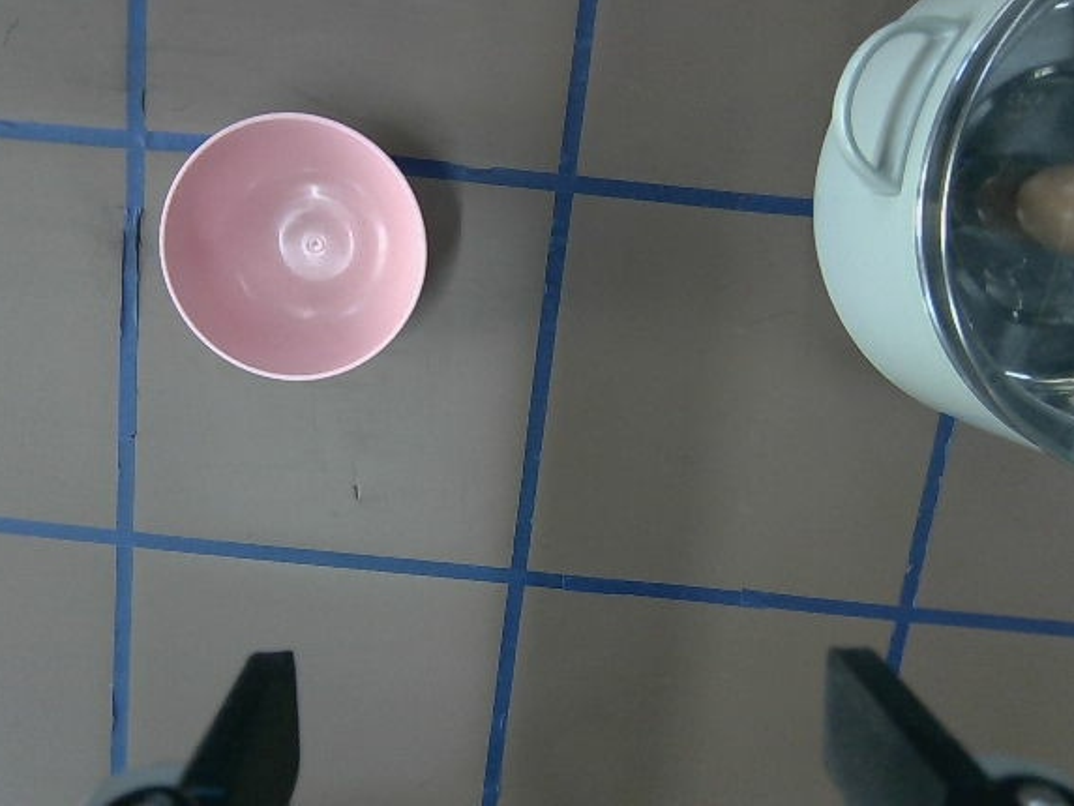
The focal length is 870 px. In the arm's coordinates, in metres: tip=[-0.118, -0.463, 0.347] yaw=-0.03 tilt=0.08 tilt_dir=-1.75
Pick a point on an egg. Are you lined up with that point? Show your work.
Egg: pixel (1052, 192)
Where the gripper would land: (517, 348)
Error right in the picture ~ 0.262 m
Error up in the picture ~ 0.087 m
Picture right, in the arm's axes = (cos(yaw), sin(yaw)) = (cos(-0.03), sin(-0.03)) = (1.000, -0.030)
Picture up, in the arm's axes = (-sin(yaw), cos(yaw)) = (0.030, 1.000)
Move = error right * picture right + error up * picture up = 0.262 * (1.000, -0.030) + 0.087 * (0.030, 1.000) = (0.265, 0.079) m
Goal = tip + move = (-0.118, -0.463) + (0.265, 0.079) = (0.147, -0.384) m
Distance to move = sqrt(0.265**2 + 0.079**2) = 0.277 m
Lined up (within 0.02 m)? 0.277 >= 0.02, so no
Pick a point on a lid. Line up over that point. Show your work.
Lid: pixel (1001, 188)
Where the gripper would land: (517, 348)
Error right in the picture ~ 0.242 m
Error up in the picture ~ 0.088 m
Picture right, in the arm's axes = (cos(yaw), sin(yaw)) = (cos(-0.03), sin(-0.03)) = (1.000, -0.030)
Picture up, in the arm's axes = (-sin(yaw), cos(yaw)) = (0.030, 1.000)
Move = error right * picture right + error up * picture up = 0.242 * (1.000, -0.030) + 0.088 * (0.030, 1.000) = (0.245, 0.081) m
Goal = tip + move = (-0.118, -0.463) + (0.245, 0.081) = (0.127, -0.382) m
Distance to move = sqrt(0.245**2 + 0.081**2) = 0.258 m
Lined up before moving (within 0.02 m)? 0.258 >= 0.02, so no
